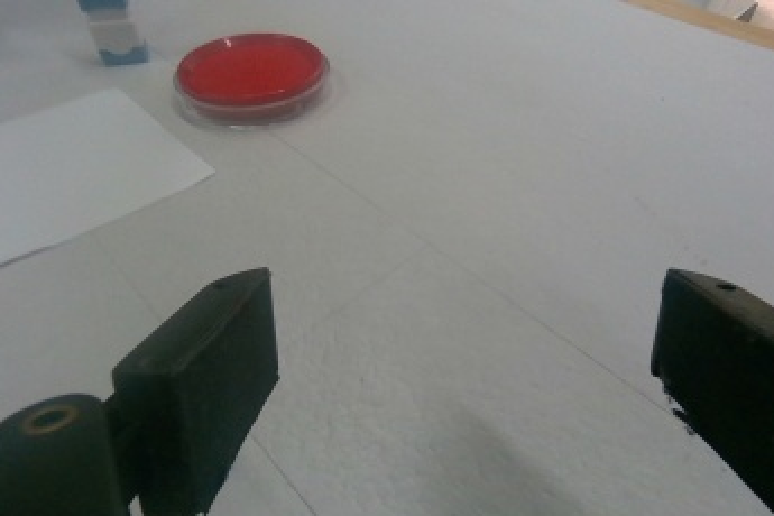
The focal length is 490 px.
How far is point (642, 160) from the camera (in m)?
0.232
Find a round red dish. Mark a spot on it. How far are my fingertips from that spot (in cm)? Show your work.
Where the fingertips would meet: pixel (459, 297), depth ≈ 11.2 cm
Round red dish: pixel (252, 75), depth ≈ 25.2 cm
Ahead = object depth - fingertip depth = 25.2 - 11.2 = 14.0 cm
Right of the fingertips ≈ -9.6 cm
Down from the fingertips ≈ -10.7 cm
Straight-line distance = √(ahead² + right² + down²) = √(14.0² + (-9.6)² + (-10.7)²) = 20.1 cm
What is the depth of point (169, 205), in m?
0.202
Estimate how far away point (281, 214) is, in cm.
19.9
